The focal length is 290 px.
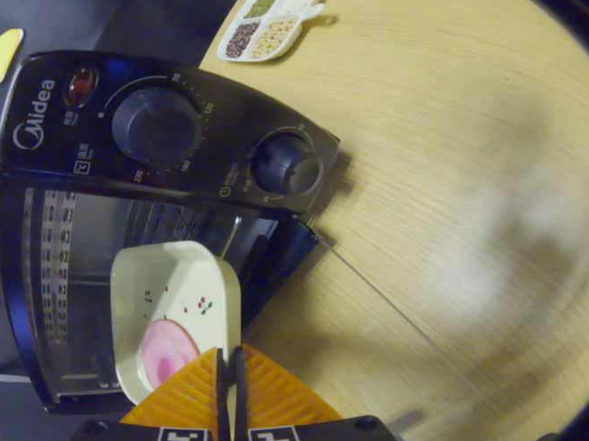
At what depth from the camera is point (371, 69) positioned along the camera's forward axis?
0.198 metres

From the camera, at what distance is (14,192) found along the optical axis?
7.4cm

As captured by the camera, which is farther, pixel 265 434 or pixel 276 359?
pixel 276 359

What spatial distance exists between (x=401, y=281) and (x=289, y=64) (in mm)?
254

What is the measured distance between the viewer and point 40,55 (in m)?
0.055

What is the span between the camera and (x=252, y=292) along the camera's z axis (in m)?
0.220

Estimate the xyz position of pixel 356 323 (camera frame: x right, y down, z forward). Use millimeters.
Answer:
(47, 79, 186)

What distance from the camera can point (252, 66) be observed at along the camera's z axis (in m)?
0.302

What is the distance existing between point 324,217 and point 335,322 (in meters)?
0.089

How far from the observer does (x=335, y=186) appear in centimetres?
21.5

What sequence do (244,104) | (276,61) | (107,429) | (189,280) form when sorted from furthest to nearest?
(276,61) → (189,280) → (244,104) → (107,429)

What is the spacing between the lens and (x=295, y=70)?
25.4 cm

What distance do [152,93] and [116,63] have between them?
0.022m

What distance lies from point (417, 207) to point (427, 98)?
0.088 m

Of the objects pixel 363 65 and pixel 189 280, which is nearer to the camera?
pixel 189 280

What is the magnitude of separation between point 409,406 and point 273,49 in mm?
379

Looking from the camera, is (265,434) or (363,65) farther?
(363,65)

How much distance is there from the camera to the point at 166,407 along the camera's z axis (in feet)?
0.238

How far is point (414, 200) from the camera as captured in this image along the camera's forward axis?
174mm

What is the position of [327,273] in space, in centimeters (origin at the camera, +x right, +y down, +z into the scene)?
(2.5, 4.4, 20.9)

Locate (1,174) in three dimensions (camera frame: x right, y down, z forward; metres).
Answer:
(-0.111, -0.025, 0.065)

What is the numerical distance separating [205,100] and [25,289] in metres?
0.151

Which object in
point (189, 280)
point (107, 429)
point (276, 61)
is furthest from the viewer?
point (276, 61)
